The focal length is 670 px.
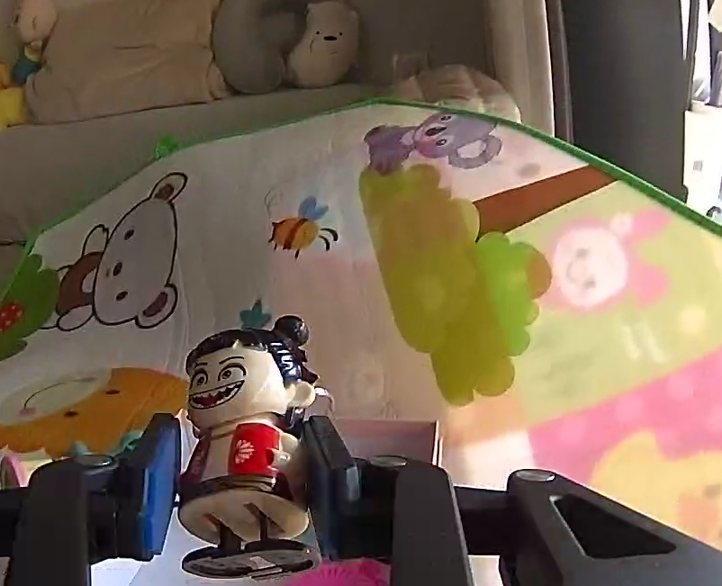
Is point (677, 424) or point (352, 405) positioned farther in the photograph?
point (352, 405)

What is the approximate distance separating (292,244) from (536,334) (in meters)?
0.276

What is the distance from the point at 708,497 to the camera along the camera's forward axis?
0.391m

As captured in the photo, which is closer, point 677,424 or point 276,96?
point 677,424

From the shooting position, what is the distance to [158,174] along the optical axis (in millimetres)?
883

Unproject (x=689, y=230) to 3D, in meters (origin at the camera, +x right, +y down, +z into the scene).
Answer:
(0.288, -0.050, 0.533)

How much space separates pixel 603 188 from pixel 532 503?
554 millimetres

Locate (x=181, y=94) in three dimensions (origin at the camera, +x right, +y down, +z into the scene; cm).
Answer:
(-36.2, -41.0, 130.5)

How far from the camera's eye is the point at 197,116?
1.301 meters

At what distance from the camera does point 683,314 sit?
1.630 ft

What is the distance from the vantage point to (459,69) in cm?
93.8

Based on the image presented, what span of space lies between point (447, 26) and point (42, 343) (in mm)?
1035

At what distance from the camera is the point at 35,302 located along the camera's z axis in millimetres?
912

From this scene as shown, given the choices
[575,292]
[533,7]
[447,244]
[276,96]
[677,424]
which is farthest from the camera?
[276,96]

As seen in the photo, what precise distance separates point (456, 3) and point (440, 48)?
0.106 meters

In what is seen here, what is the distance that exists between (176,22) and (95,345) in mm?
852

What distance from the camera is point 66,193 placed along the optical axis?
1.372 metres

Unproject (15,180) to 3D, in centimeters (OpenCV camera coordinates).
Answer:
(-78.9, -26.1, 138.6)

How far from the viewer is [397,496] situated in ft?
0.300

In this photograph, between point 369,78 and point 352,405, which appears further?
point 369,78

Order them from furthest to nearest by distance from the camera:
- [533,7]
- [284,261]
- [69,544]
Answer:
[533,7]
[284,261]
[69,544]

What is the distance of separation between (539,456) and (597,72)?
720 mm

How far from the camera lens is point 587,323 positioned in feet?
1.757
